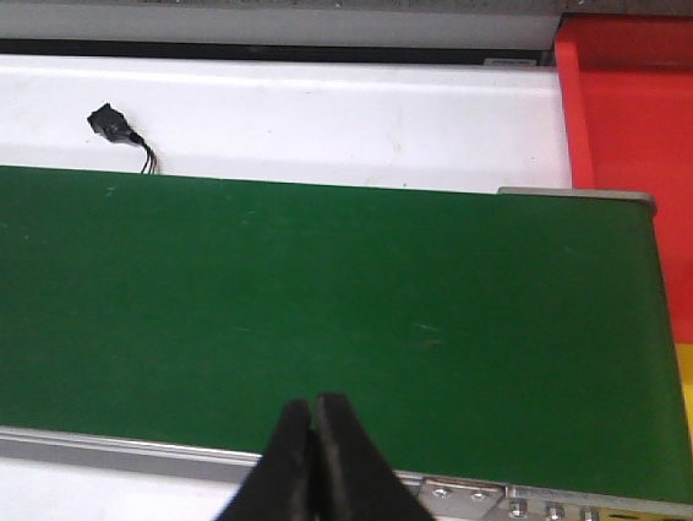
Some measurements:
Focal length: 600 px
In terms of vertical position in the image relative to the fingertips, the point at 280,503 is further down.
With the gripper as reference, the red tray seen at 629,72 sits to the right.
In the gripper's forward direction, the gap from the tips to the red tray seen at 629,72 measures 14.4 inches.
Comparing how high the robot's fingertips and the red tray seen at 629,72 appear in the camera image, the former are lower.
